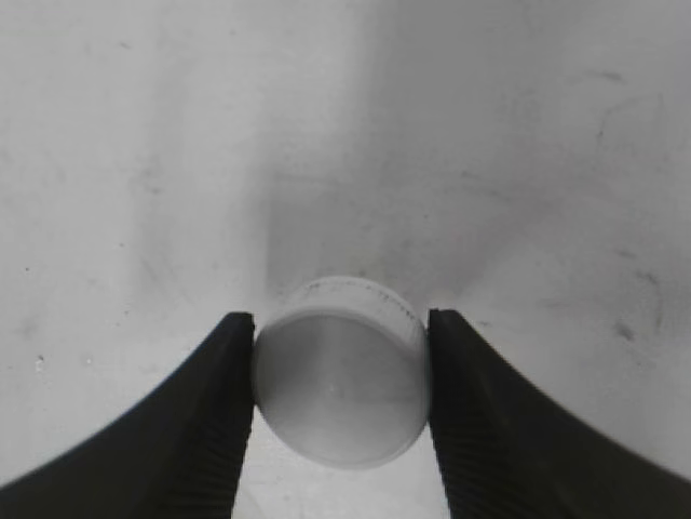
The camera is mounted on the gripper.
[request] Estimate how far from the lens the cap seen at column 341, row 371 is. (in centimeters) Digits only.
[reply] 11.2
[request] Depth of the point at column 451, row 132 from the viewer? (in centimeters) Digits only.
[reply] 13.1
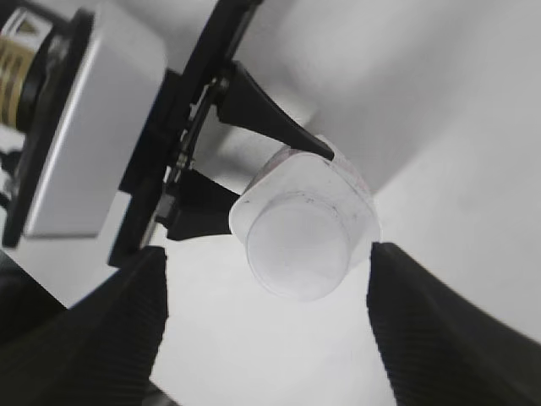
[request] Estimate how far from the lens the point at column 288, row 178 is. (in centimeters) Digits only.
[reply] 18.1
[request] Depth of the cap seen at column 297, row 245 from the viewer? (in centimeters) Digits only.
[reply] 15.9
